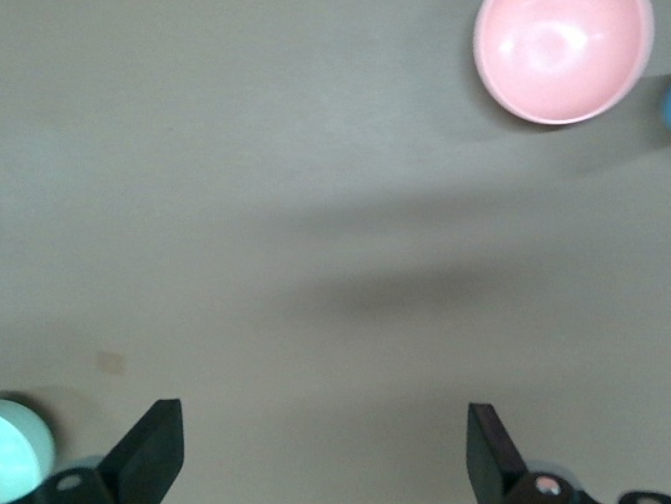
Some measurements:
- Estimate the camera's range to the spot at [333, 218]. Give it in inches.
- 18.9 in
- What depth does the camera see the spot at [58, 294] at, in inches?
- 21.0 in
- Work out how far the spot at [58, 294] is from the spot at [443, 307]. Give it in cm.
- 40.9 cm
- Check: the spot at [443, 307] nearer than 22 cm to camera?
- nope
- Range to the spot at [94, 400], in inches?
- 21.8 in
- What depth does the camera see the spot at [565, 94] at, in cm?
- 41.3 cm
